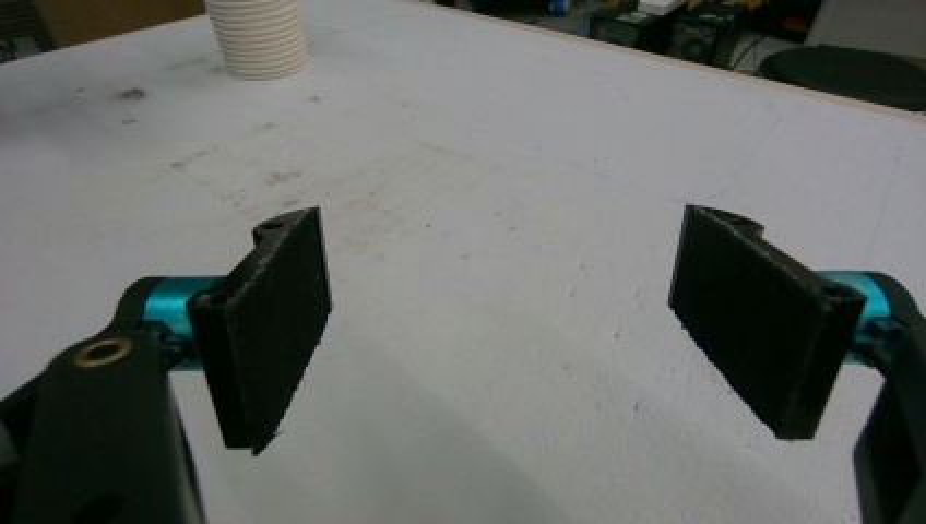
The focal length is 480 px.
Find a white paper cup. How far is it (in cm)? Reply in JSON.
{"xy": [256, 25], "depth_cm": 38.3}
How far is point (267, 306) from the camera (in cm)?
8.2
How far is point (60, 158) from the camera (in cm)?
31.4
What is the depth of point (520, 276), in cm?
22.3
